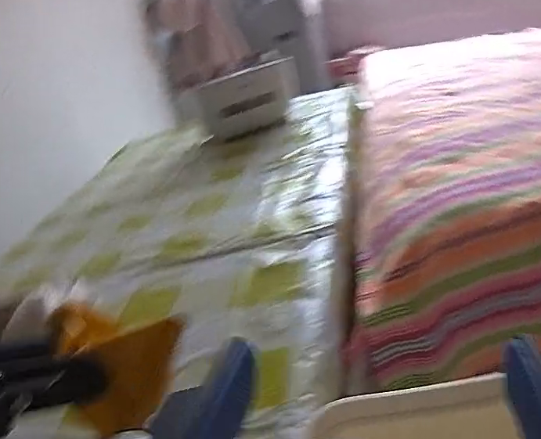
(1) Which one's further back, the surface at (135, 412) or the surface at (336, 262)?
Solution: The surface at (336, 262).
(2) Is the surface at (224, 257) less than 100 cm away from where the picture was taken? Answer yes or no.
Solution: Yes.
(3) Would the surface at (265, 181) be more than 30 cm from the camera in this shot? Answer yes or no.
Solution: Yes.
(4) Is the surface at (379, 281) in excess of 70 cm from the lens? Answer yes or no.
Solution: No.
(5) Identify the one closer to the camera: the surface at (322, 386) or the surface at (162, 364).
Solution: The surface at (162, 364).
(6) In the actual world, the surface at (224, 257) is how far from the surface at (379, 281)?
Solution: 15.0 cm.
